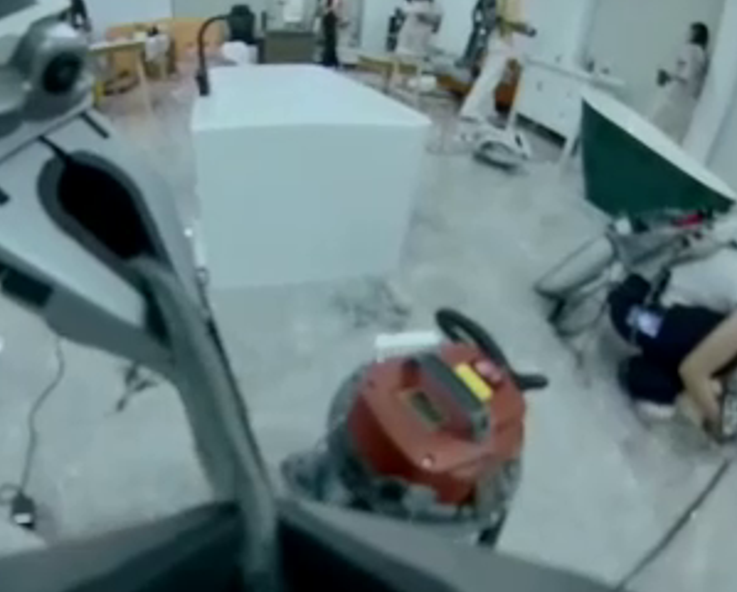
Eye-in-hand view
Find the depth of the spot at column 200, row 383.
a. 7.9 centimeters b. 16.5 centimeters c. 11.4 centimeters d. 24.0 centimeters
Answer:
c
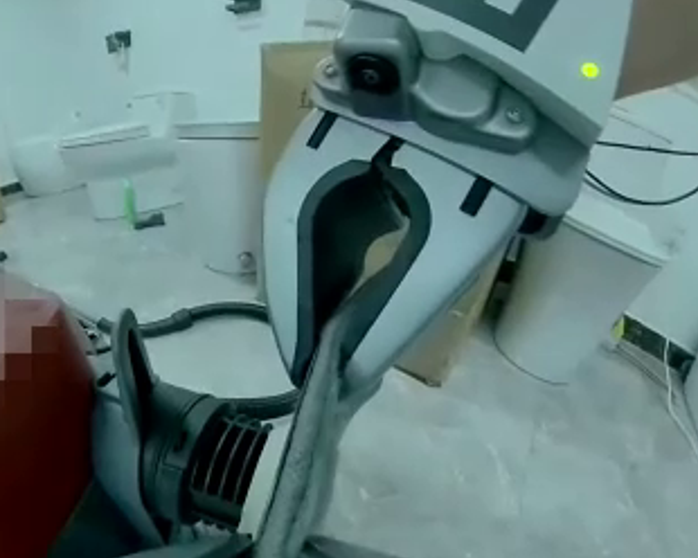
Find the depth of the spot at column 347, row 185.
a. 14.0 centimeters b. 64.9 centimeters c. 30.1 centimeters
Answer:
a
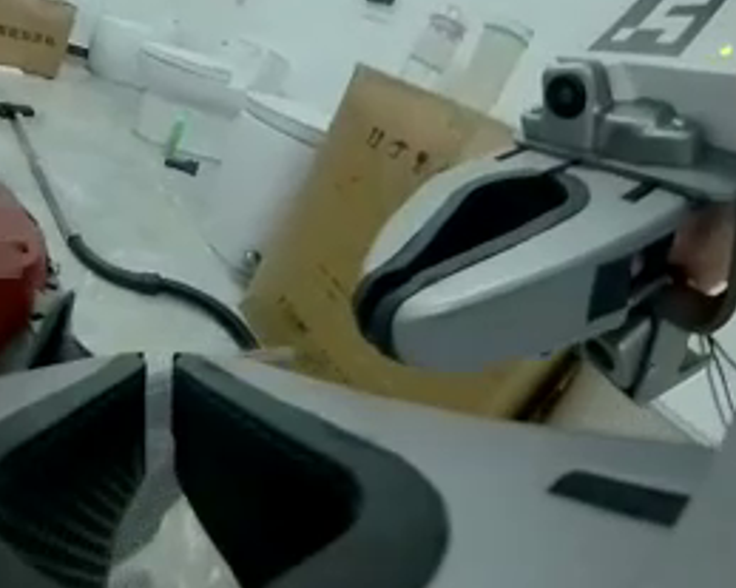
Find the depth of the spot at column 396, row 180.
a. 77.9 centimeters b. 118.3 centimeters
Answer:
a
